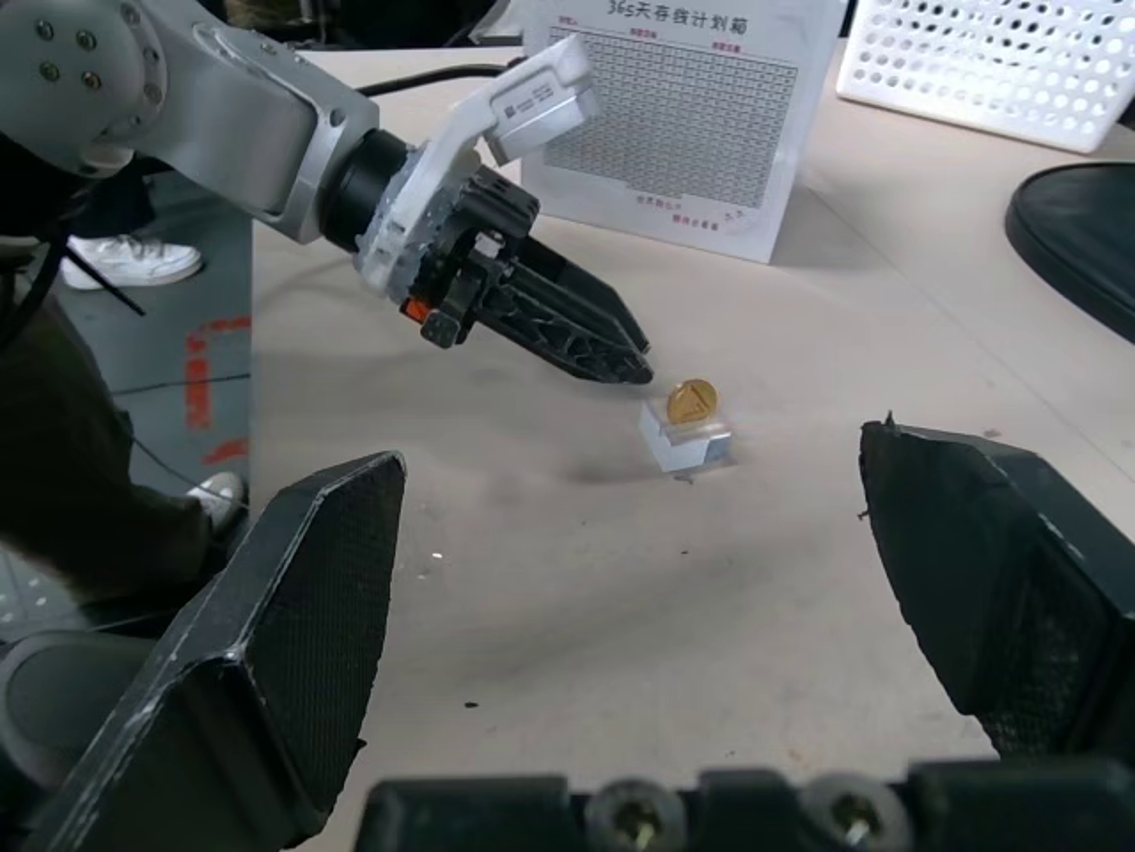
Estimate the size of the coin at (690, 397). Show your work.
Real size ≈ 1.8 cm
Edge pixels: (687, 380), (695, 422)
Size in the image = √((695 - 687)² + (422 - 380)²) = 43 px
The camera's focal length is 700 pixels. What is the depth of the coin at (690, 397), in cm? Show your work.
Distance from the camera = focal length × real size / size in the image = 700 × 1.8 / 43 = 29.3 cm
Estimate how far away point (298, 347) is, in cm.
34.0
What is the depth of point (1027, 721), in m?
0.067
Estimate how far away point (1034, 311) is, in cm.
40.4
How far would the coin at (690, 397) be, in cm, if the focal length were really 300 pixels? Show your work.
Distance from the camera = focal length × real size / size in the image = 300 × 1.8 / 43 = 12.6 cm
